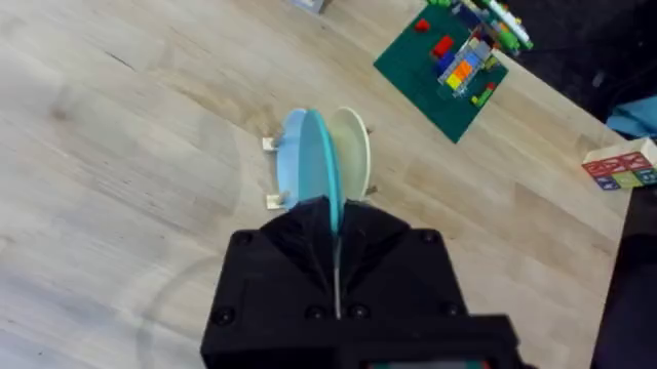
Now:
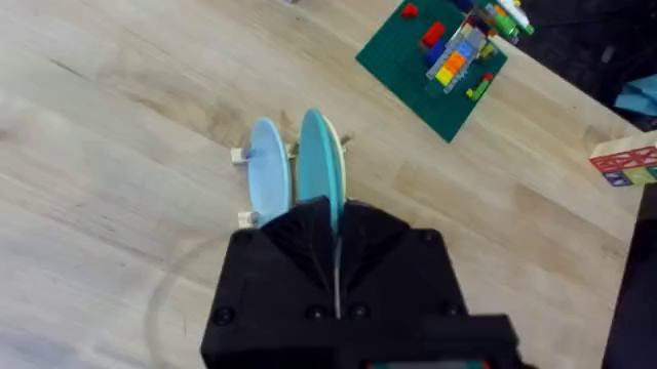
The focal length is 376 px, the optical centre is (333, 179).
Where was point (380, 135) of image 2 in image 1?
[393, 133]
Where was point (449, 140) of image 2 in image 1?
[455, 141]
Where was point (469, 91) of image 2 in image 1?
[474, 98]
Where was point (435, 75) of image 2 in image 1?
[446, 80]
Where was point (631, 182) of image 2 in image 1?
[619, 186]
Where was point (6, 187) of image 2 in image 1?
[63, 162]
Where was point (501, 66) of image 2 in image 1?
[502, 77]
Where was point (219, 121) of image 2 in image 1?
[251, 114]
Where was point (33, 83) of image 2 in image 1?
[90, 72]
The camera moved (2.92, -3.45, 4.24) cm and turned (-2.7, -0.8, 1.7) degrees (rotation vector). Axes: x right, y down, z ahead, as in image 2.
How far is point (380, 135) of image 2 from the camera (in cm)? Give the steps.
Same point in image 1: (393, 133)
Lens distortion: small
With the camera's turn undone = (393, 133) rotated by (2.7, 0.8, -1.7) degrees = (397, 113)
Shift in y = 113 - 135 = -22 px
Pixels from centre = 113 - 179 = -66 px
Depth = (focal length * move down - pixels from centre * move ahead) / shift = (376 * (-3.45) - (-66) * 4.24) / (-22) = (-1297.2 - (-279.84)) / (-22) = -1017.36 / (-22) = 46.2 cm
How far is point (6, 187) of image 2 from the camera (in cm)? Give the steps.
Same point in image 1: (63, 162)
Lens distortion: small
With the camera's turn undone = (63, 162) rotated by (2.7, 0.8, -1.7) degrees = (70, 152)
Shift in x = 70 - 6 = 64 px
Pixels from centre = 70 - 333 = -263 px
Depth = (focal length * move right - pixels from centre * move ahead) / shift = (376 * 2.92 - (-263) * 4.24) / 64 = (1097.92 - (-1115.12)) / 64 = 2213.04 / 64 = 34.6 cm
